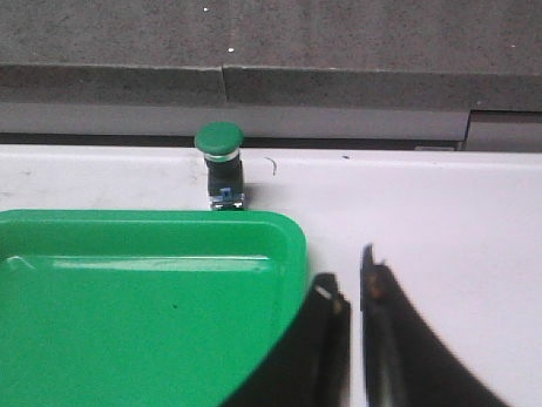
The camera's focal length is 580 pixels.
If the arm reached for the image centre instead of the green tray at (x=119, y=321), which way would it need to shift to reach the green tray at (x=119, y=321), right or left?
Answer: Left.
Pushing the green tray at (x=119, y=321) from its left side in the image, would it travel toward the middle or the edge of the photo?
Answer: The middle.
